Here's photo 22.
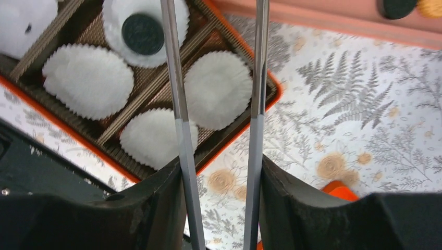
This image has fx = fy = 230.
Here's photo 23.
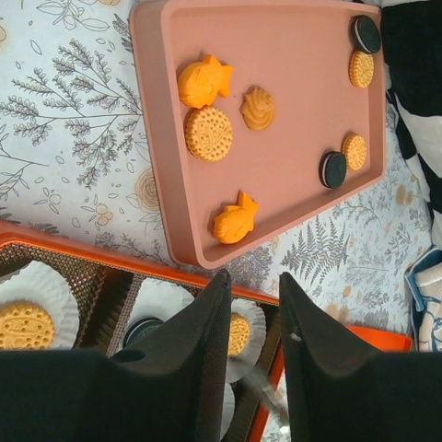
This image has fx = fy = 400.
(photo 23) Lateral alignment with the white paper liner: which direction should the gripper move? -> Left
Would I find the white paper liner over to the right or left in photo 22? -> Left
